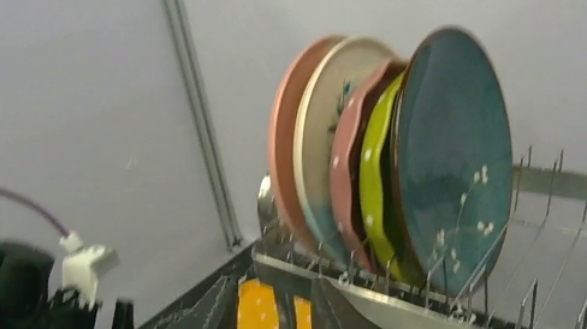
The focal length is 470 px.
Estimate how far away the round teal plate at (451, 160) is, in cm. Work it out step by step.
True span ~ 22.3 cm
Edges: (452, 28), (452, 295)
Span in the image = 295 - 28 = 267 px
Distance from the camera = focal length * true span / span in the image = 470 * 22.3 / 267 = 39.3 cm
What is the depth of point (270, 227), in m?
0.432
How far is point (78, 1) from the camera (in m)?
0.786
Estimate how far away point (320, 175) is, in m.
0.375
